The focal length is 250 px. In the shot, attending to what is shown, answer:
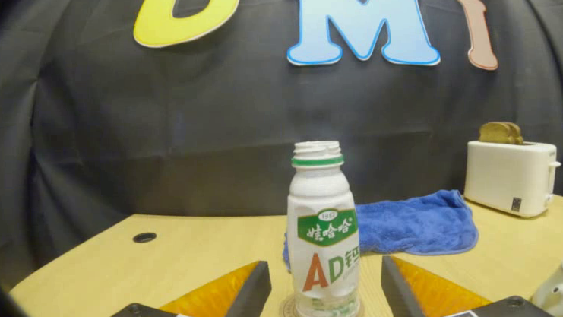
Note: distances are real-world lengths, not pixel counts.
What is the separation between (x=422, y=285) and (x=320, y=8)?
21.52 inches

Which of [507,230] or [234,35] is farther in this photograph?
[234,35]

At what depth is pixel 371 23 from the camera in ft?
1.37

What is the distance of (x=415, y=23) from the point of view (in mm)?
411

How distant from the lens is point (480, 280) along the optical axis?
0.600ft

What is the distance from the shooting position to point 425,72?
0.43m

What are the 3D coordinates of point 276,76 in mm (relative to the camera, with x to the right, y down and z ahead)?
(-13, -183, 451)

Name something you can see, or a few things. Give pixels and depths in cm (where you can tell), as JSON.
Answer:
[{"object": "water bottle", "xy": [324, 233]}, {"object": "bench", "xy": [174, 252], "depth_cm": 37.7}]

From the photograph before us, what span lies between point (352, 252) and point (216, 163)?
39.1 centimetres

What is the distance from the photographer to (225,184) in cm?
50.8

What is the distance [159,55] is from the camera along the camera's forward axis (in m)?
0.45

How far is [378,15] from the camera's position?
16.25 inches

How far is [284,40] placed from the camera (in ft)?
1.44

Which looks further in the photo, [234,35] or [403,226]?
[234,35]

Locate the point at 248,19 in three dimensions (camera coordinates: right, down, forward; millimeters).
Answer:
(-82, -333, 431)

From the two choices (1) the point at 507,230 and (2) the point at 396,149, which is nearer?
(1) the point at 507,230

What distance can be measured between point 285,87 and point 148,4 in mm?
462

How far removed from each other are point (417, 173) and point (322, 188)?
430mm
